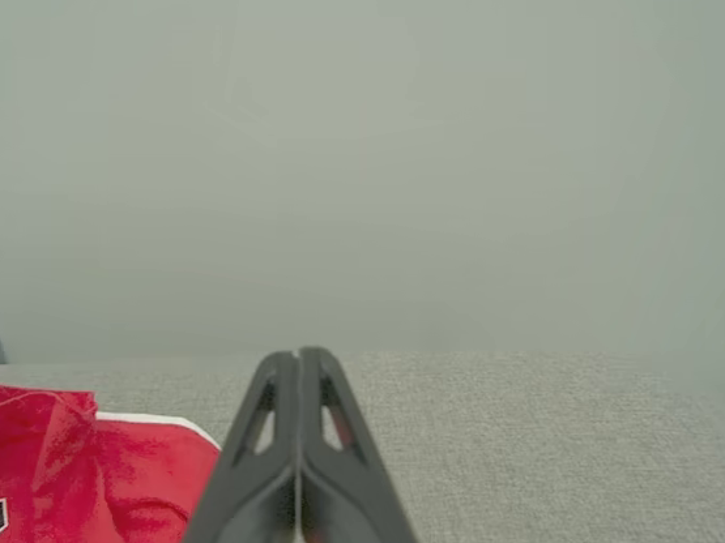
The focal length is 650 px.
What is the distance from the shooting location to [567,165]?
26.76 inches

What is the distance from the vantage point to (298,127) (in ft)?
2.064

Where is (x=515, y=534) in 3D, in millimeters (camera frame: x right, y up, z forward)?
(67, -116, 286)

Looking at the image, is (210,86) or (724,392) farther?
(724,392)

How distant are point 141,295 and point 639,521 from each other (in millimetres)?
539

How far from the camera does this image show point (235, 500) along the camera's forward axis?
0.071 meters

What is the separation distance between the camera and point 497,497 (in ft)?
1.002

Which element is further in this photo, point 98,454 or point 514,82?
point 514,82

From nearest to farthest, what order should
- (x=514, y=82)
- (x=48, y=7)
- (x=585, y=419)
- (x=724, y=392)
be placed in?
(x=585, y=419) → (x=48, y=7) → (x=514, y=82) → (x=724, y=392)

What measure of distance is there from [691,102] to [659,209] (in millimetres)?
108

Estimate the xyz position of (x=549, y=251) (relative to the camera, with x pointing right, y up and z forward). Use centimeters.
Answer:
(19.6, 2.0, 72.1)

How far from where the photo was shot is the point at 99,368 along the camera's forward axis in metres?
0.400

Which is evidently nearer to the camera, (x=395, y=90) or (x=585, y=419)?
(x=585, y=419)

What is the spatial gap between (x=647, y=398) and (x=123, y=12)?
0.513 meters

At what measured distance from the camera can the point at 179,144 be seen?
62.0 cm

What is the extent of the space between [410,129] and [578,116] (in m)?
0.160

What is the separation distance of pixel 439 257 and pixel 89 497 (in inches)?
20.60

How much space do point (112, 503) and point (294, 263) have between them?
0.471 m

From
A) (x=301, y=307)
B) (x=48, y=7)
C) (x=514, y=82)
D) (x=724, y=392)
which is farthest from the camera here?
(x=724, y=392)

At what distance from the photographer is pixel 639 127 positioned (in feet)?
2.204

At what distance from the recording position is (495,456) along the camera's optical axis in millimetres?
332

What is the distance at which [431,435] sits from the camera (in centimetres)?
34.4

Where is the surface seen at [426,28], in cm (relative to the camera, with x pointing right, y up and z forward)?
(5.5, 21.8, 60.6)
